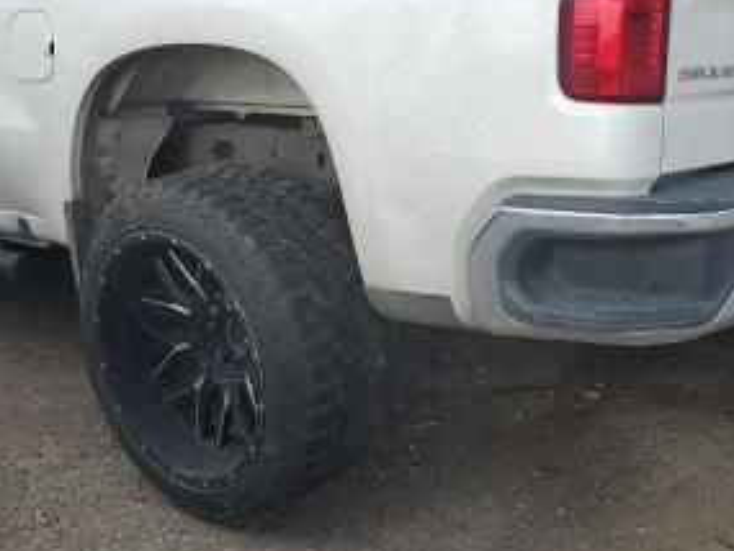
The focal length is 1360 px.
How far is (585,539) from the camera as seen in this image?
322 cm

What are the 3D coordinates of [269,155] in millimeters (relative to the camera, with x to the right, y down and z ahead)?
(-260, -318, 3603)

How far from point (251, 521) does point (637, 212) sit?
1.26m

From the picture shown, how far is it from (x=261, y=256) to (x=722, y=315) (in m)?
0.97

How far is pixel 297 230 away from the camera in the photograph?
3.01m

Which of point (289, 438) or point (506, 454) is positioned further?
point (506, 454)

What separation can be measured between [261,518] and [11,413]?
1.12 meters

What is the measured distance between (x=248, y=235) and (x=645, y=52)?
0.95 meters

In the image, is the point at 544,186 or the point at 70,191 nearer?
the point at 544,186

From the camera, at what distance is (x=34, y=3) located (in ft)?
11.4

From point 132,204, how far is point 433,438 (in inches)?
44.1

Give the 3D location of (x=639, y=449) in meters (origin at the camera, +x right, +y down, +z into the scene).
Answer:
(0.73, 0.46, 3.69)

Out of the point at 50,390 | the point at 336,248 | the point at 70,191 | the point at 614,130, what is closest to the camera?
the point at 614,130

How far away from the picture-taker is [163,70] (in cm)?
348

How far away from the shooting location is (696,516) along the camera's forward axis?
333 cm

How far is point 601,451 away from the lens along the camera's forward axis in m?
3.68

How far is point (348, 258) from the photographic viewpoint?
9.96ft

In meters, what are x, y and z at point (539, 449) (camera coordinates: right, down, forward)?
(0.46, 0.47, 3.71)

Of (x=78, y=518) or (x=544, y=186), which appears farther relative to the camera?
(x=78, y=518)

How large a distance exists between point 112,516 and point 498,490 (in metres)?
0.97

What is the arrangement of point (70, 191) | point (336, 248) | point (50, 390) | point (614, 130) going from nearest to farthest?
point (614, 130)
point (336, 248)
point (70, 191)
point (50, 390)

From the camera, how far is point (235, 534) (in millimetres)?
3281

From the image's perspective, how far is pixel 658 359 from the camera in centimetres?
432
